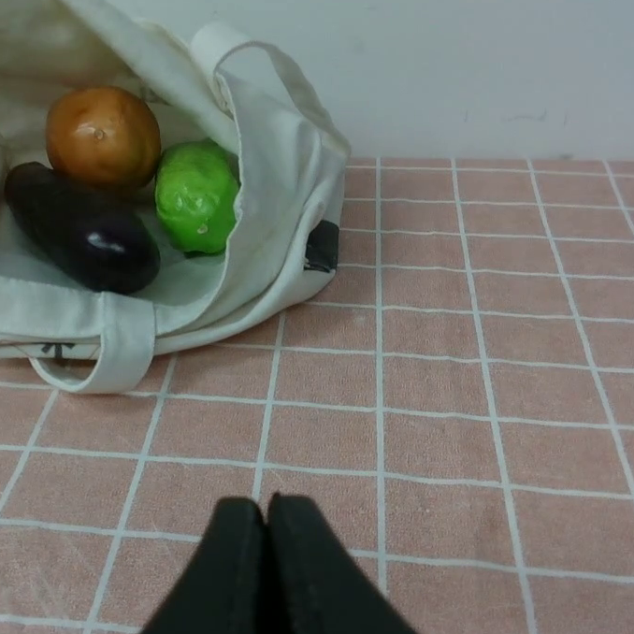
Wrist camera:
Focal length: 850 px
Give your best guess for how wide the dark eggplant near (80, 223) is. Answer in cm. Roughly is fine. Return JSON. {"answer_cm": 4}
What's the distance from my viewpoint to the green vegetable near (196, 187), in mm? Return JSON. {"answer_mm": 409}
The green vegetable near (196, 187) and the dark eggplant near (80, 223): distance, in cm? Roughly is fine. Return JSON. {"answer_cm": 6}
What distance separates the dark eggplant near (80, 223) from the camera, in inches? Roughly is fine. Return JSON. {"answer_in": 15}
